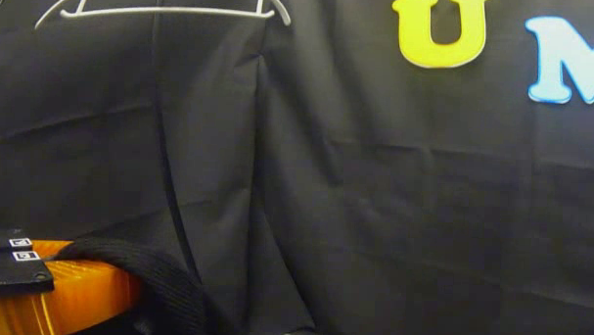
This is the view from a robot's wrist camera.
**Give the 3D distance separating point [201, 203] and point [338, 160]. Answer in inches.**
17.2 inches

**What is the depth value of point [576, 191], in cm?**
51.0 centimeters

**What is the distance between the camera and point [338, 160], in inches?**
36.8 inches

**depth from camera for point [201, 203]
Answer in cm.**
91.5 centimeters

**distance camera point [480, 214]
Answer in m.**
0.667 meters

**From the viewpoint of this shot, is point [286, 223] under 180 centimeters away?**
yes

